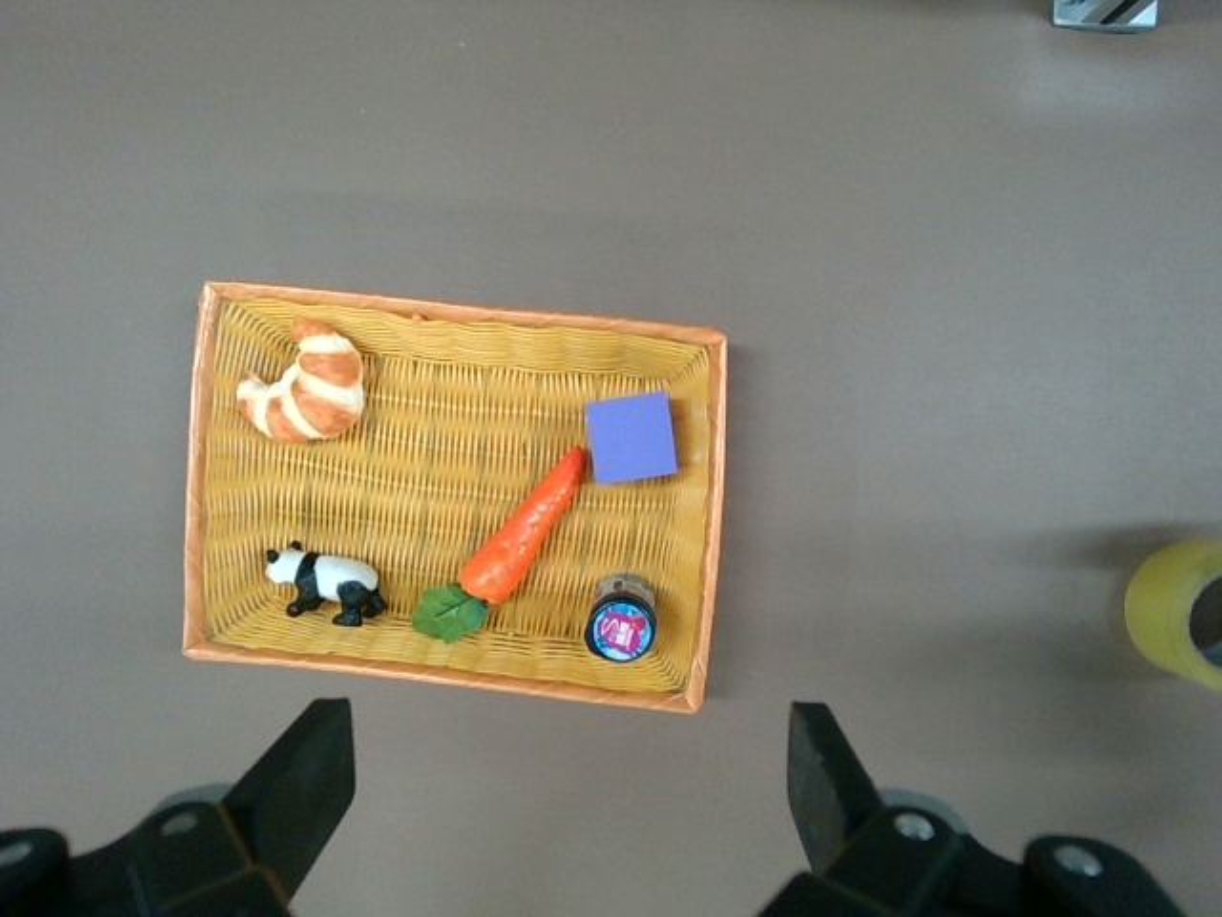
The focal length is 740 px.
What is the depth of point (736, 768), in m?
0.607
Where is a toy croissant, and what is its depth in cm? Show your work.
Position in the image: (316, 400)
Endpoints: (267, 435), (350, 342)
Apparent span = sqrt((350 - 267)^2 + (435 - 342)^2) = 125 px
Real span: about 9.6 cm
Distance = focal length * real span / apparent span = 740 * 9.6 / 125 = 56.8 cm
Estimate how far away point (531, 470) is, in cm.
60.2
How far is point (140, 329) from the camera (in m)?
0.610
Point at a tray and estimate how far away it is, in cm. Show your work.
Position in the image: (478, 392)
Endpoints: (187, 471), (721, 521)
Apparent span = sqrt((721 - 187)^2 + (521 - 471)^2) = 536 px
Real span: about 39.8 cm
Distance = focal length * real span / apparent span = 740 * 39.8 / 536 = 54.9 cm
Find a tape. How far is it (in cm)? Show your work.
Position in the image: (1173, 600)
Endpoints: (1173, 545), (1173, 671)
Apparent span = 671 - 545 = 126 px
Real span: about 10.0 cm
Distance = focal length * real span / apparent span = 740 * 10.0 / 126 = 58.7 cm
